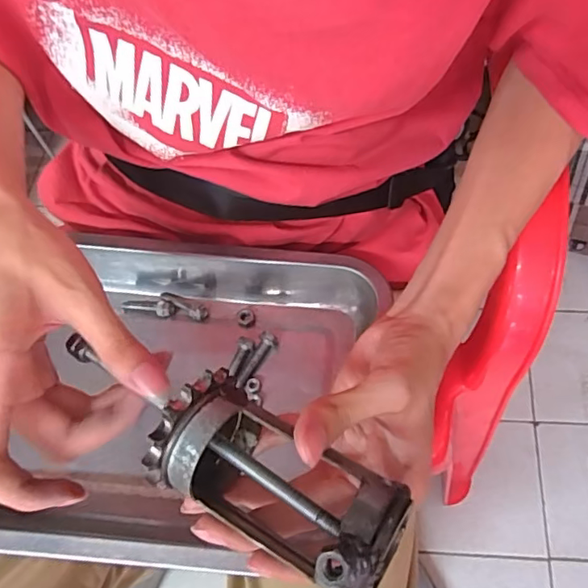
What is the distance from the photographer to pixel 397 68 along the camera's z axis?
276 mm

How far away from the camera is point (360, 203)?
0.432 m

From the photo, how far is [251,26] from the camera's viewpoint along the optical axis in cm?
25.5

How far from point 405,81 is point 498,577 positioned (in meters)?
0.790

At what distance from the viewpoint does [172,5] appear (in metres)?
0.260

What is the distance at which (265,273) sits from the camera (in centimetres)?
43.5

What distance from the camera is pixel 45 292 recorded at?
0.854 ft

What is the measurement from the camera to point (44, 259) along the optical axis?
262mm

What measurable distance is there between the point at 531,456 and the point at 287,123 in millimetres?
764

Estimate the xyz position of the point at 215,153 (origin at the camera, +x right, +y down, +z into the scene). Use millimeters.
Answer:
(-49, -94, 361)

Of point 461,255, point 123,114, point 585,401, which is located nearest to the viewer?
point 461,255

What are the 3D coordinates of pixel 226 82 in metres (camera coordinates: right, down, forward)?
(-0.036, -0.122, 0.310)

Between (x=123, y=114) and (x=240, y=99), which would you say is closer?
(x=240, y=99)

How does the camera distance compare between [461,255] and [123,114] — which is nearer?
[461,255]

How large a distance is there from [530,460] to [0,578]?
760 mm

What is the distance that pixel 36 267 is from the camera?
26.0 cm

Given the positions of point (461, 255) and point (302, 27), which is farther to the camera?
point (461, 255)

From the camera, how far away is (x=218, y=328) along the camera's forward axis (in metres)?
0.430

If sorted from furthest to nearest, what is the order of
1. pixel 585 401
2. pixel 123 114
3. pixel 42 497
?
pixel 585 401, pixel 123 114, pixel 42 497

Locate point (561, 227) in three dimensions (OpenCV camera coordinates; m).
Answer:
(0.189, -0.047, 0.351)

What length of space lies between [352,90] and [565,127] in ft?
0.458

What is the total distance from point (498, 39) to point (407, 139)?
4.45 inches

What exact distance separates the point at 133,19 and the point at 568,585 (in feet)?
2.954
